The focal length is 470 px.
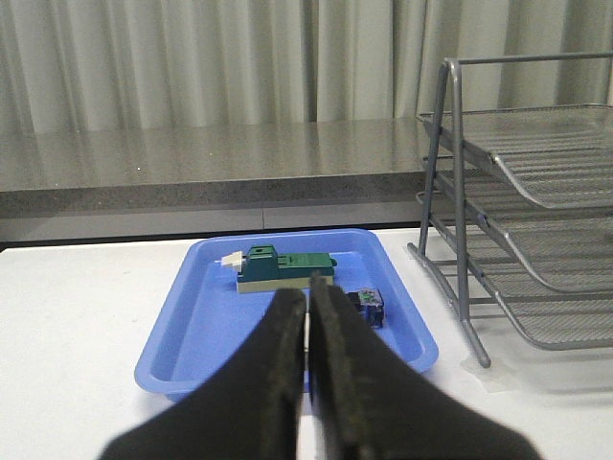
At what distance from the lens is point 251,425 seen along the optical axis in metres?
0.064

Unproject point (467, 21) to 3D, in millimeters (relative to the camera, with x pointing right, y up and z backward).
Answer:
(443, 516, -1306)

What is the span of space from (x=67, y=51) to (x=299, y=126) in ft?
2.127

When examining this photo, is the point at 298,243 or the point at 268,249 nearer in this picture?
the point at 268,249

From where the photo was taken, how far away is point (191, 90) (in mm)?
1315

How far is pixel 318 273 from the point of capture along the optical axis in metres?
0.583

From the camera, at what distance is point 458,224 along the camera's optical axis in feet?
1.537

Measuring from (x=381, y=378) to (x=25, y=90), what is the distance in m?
1.463

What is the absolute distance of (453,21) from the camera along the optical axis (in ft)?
4.263

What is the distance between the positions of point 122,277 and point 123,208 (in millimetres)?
149

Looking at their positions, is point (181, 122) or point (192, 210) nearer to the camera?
point (192, 210)

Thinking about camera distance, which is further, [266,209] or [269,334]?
[266,209]

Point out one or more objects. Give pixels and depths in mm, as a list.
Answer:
- flat blue plastic tray [205,332]: 502 mm

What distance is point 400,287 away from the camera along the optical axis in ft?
1.697

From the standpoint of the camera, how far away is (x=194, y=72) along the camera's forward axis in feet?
4.223

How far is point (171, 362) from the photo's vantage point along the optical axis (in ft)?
1.464

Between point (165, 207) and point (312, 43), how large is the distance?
2.441 feet

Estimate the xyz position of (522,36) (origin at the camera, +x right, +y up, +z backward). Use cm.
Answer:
(60.5, 48.3, -133.3)
